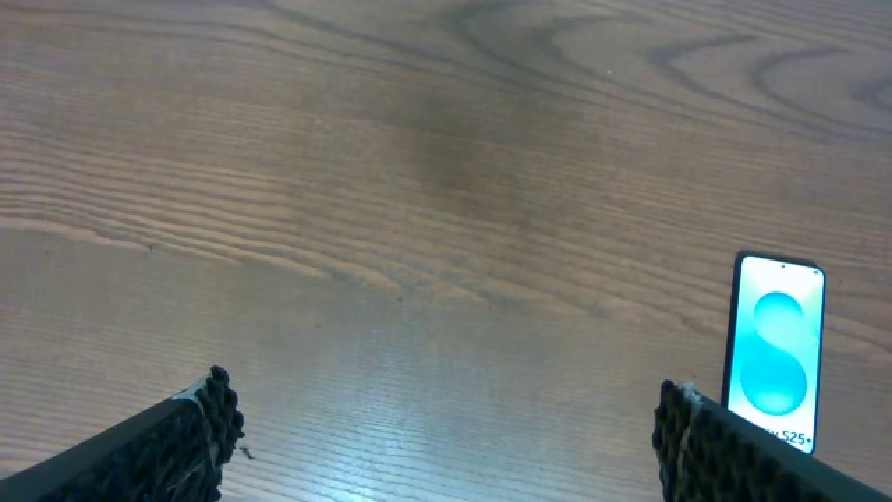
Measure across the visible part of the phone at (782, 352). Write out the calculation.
Physical span ≈ 7.7 cm
Edge pixels: (726, 349), (819, 355)
Span in pixels = sqrt((819 - 726)^2 + (355 - 349)^2) = 93 px
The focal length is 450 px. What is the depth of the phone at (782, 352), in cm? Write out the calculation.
Distance from the camera = focal length * physical span / span in pixels = 450 * 7.7 / 93 = 37.3 cm
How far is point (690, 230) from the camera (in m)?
0.398
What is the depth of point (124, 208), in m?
0.386
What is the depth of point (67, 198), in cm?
38.6
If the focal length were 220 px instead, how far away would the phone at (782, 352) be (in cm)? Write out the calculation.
Distance from the camera = focal length * physical span / span in pixels = 220 * 7.7 / 93 = 18.2 cm
